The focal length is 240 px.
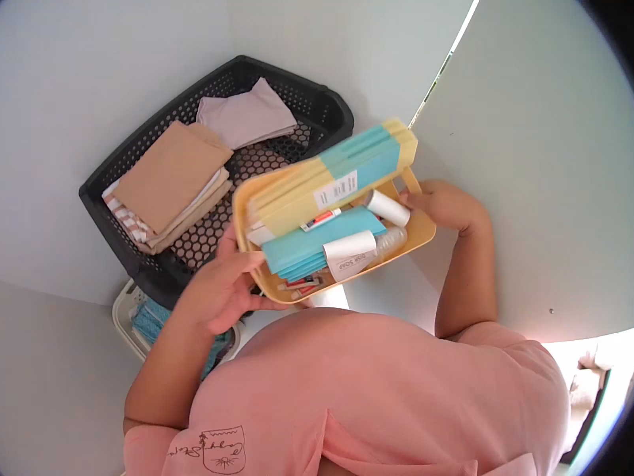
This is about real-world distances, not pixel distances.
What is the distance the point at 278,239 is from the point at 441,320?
0.947 ft

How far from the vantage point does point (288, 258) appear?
30.2cm

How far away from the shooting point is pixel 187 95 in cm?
43.5

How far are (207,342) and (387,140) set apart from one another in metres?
0.324

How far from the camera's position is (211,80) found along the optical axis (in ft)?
1.518

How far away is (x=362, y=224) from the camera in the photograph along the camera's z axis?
332mm

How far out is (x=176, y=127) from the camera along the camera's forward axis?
438 mm

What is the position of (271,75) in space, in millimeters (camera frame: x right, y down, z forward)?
(-100, -399, 494)

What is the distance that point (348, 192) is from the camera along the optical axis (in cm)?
32.1

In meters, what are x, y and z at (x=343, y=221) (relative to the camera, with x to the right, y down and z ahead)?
(0.036, -0.022, 0.333)

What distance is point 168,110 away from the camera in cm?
41.8

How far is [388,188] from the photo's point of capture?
359mm

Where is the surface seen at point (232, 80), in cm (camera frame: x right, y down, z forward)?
(-21.3, -42.5, 52.5)

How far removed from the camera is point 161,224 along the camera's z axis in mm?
389

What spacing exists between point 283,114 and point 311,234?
1.169ft
